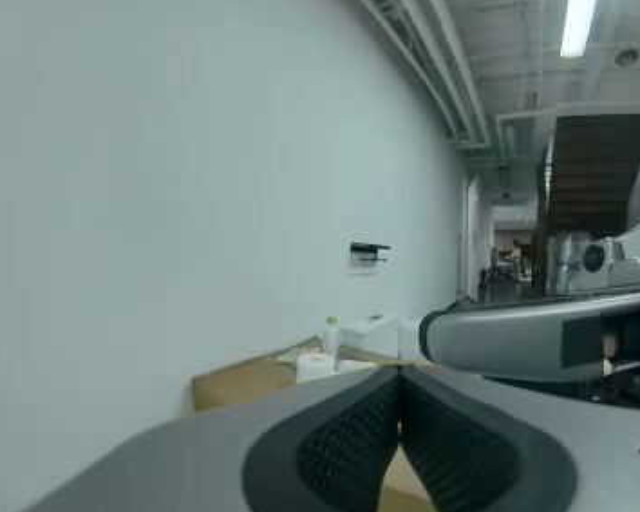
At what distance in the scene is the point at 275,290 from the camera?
1059 mm

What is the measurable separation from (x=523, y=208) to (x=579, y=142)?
4.523 feet

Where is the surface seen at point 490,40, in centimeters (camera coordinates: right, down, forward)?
(128.5, -176.7, 153.6)

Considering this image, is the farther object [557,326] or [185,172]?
[185,172]

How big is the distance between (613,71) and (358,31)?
2397 millimetres

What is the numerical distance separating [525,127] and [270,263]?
10.726ft

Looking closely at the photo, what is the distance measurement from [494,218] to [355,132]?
3.341m

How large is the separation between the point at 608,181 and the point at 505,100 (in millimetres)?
1911

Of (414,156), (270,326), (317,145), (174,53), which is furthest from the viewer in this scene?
(414,156)

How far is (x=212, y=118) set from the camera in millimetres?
804

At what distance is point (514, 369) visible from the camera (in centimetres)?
9.0

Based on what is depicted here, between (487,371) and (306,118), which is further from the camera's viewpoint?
(306,118)

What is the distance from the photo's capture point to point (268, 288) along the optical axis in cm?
103.3

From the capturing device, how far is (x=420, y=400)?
87mm

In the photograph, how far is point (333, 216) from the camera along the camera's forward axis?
1.301 meters

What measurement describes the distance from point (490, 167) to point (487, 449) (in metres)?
4.509

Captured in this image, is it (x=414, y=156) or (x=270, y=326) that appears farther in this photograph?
(x=414, y=156)

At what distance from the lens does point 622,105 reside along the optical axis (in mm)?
1418

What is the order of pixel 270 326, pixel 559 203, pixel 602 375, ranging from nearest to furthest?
pixel 602 375, pixel 270 326, pixel 559 203

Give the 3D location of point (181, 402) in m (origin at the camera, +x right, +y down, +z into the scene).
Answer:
(-0.426, 0.431, 0.773)

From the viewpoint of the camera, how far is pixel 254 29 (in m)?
0.846

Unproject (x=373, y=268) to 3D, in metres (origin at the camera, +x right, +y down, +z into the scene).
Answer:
(0.313, 0.078, 1.617)

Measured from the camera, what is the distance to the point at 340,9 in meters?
1.189
